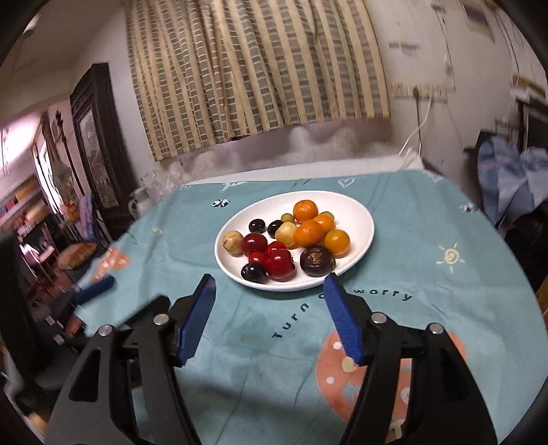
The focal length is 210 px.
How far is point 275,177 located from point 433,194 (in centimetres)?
43.9

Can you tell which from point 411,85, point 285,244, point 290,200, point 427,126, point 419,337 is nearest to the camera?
point 419,337

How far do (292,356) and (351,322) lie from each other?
151 millimetres

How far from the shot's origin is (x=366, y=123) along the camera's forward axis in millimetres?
913

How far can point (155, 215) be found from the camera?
0.587m

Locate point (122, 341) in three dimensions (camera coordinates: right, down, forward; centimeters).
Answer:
(-5.9, 4.7, 5.8)

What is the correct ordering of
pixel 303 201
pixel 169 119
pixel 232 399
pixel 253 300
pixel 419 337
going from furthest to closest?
1. pixel 169 119
2. pixel 303 201
3. pixel 253 300
4. pixel 232 399
5. pixel 419 337

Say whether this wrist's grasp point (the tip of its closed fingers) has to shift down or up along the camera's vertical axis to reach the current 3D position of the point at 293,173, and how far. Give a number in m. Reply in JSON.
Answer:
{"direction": "up", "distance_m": 0.188}

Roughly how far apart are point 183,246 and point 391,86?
1.138 metres

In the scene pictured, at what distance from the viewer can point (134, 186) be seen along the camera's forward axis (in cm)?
147.1

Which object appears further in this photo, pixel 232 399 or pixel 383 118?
pixel 383 118

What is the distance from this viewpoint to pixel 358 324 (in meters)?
0.069

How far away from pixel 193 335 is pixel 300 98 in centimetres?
101.8

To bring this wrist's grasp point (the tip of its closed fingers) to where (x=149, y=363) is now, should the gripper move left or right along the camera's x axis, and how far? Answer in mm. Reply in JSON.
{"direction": "left", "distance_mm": 39}

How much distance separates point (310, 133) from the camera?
1027mm

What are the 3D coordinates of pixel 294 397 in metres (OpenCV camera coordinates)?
(0.022, 0.162, 0.146)

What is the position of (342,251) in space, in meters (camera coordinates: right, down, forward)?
(0.098, 0.037, 0.275)

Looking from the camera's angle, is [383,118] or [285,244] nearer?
[285,244]

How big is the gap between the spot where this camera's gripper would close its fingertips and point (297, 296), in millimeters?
139

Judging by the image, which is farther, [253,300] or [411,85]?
[411,85]

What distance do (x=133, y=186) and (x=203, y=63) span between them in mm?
1140

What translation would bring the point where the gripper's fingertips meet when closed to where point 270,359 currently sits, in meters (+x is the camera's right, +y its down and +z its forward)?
(-0.002, 0.106, 0.058)

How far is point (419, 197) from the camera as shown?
0.333 meters

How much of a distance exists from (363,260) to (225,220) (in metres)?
0.312

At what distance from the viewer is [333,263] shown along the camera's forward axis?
0.264m

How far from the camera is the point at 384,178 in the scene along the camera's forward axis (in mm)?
441

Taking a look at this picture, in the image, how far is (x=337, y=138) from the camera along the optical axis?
3.292 feet
